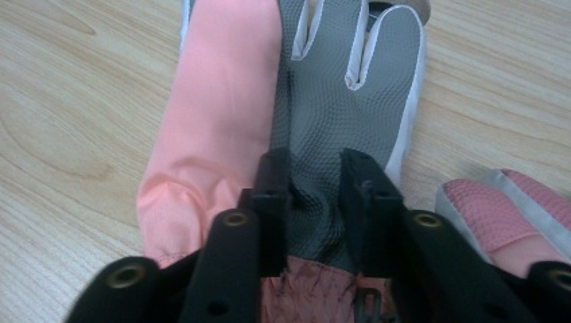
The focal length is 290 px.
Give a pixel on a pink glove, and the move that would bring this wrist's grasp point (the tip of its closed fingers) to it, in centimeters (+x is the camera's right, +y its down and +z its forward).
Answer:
(497, 207), offset (5.5, 0.5, -2.6)

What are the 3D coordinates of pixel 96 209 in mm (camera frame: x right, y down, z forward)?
(-84, 21, 130)

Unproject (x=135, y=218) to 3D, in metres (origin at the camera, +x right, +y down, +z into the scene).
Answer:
(-0.065, 0.025, 0.127)

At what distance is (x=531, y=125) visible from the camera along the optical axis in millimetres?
138

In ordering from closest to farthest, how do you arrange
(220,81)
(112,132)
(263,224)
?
1. (263,224)
2. (220,81)
3. (112,132)

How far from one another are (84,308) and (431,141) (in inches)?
5.48

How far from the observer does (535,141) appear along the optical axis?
0.135 metres

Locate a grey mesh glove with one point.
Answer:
(337,86)

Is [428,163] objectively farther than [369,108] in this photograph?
Yes

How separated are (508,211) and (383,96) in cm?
6.0

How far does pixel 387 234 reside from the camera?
0.074 metres

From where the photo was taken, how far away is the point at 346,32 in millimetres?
129

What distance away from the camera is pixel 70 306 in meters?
0.115

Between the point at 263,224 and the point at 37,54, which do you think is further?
the point at 37,54

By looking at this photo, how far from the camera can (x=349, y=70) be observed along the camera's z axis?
12.0 centimetres

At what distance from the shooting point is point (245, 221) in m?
0.070

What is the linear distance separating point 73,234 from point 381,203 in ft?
0.423

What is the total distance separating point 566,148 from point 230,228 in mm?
157

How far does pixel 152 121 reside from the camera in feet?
0.480
